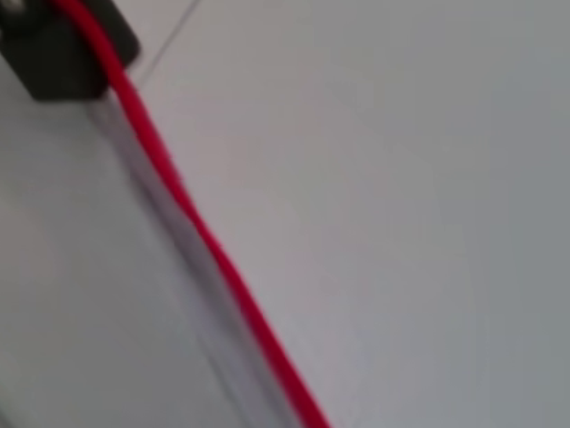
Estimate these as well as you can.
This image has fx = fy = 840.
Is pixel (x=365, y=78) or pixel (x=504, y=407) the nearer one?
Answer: pixel (x=504, y=407)
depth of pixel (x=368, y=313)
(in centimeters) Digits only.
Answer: 38.7
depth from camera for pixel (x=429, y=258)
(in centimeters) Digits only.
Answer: 37.0
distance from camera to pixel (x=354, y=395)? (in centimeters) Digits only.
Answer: 38.5
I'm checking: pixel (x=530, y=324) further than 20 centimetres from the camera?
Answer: Yes.
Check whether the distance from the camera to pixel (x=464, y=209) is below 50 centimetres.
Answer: Yes.
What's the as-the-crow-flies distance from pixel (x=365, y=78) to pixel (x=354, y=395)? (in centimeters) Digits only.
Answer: 15.2
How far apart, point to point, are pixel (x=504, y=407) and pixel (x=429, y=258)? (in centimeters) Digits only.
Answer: 7.1
